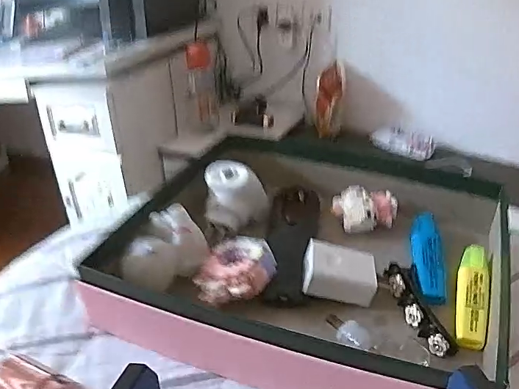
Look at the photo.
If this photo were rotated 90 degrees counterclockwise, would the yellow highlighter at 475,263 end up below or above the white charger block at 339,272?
Above
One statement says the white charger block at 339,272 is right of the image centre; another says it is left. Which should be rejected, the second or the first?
The second
